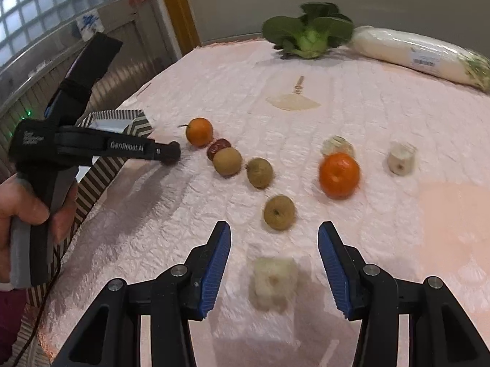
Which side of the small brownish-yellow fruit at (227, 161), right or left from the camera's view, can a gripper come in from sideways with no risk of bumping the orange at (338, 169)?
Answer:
left
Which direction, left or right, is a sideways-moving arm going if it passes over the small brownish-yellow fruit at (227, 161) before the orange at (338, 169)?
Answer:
right
